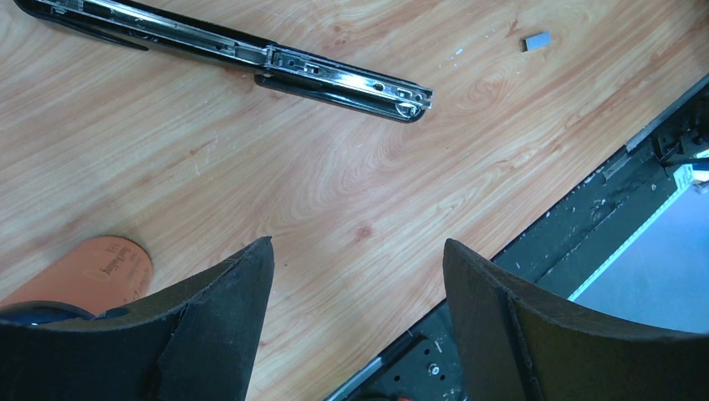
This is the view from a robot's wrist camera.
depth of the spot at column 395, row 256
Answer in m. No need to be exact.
0.35 m from the camera.
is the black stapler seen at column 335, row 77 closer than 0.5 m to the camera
yes
